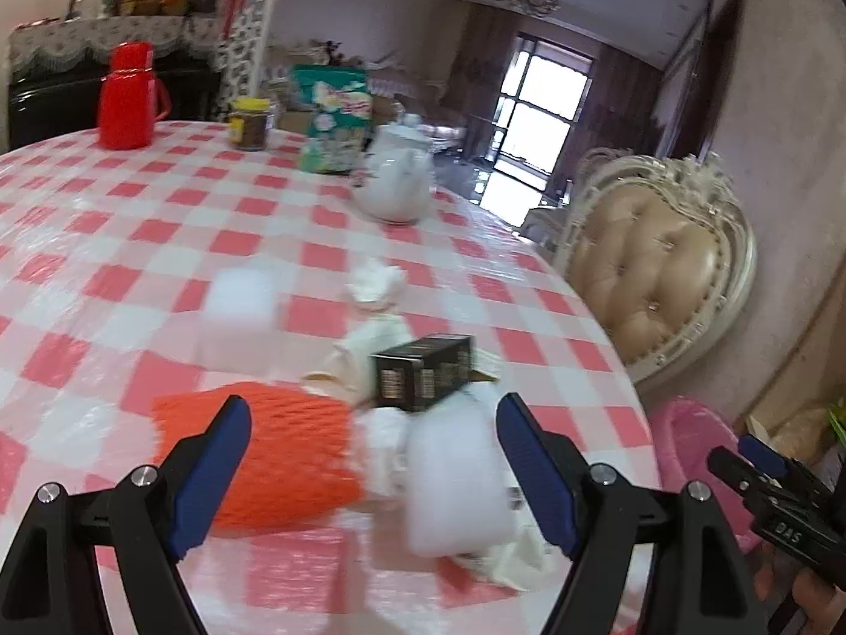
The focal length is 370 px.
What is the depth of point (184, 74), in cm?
191.7
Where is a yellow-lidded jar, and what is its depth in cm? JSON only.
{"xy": [249, 114], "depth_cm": 67.2}
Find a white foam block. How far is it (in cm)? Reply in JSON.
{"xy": [240, 308], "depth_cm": 24.7}
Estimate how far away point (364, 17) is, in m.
3.392
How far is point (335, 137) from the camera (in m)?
0.643
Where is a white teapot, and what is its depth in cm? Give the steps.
Location: (394, 185)
Edge pixels: (364, 167), (433, 171)
Size in the image = √((433 − 364)² + (171 − 167)²) = 69 px
Actual size ≈ 10.2 cm
Distance from the camera = focal length × actual size ÷ size in the image = 370 × 10.2 ÷ 69 = 54.7 cm
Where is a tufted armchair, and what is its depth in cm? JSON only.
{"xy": [655, 251], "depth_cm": 58.4}
